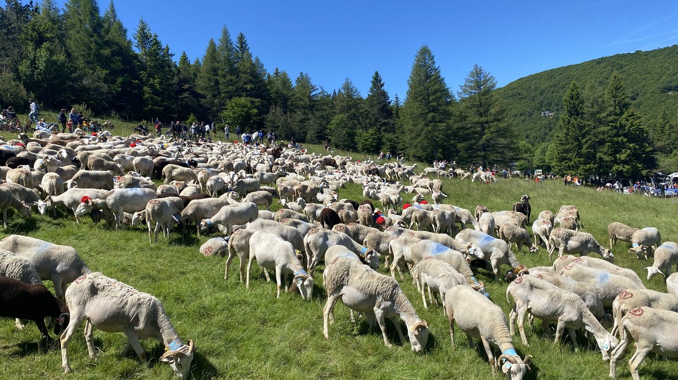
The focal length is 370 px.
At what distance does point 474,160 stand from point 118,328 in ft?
242

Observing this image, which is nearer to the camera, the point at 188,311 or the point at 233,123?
the point at 188,311

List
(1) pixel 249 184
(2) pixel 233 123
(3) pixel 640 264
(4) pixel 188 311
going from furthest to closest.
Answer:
(2) pixel 233 123
(1) pixel 249 184
(3) pixel 640 264
(4) pixel 188 311

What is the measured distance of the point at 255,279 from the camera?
35.7 feet

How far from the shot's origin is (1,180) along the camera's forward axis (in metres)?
14.3

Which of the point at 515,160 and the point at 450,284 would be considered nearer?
the point at 450,284

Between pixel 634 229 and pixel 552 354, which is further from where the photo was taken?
pixel 634 229

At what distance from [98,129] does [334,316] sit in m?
43.4

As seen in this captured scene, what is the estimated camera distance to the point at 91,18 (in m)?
72.8

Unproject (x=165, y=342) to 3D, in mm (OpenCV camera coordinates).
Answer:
(-2962, 2601, 6246)

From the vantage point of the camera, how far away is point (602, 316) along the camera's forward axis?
934 cm

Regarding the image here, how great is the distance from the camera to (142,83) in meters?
73.5

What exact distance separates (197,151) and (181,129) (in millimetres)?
24370

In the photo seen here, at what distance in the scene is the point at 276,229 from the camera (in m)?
12.6

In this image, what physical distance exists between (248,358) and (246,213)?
8.10 metres

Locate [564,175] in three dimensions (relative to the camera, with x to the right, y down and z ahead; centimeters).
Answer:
(4586, -298, 7444)

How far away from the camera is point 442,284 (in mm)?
9141

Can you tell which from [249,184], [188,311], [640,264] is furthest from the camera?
[249,184]

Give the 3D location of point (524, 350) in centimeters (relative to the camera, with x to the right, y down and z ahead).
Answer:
(405, 350, 800)

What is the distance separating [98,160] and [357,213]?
45.1ft

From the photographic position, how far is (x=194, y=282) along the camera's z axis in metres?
10.1

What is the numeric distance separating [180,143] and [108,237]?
87.0 feet

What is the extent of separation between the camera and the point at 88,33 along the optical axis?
7138 centimetres
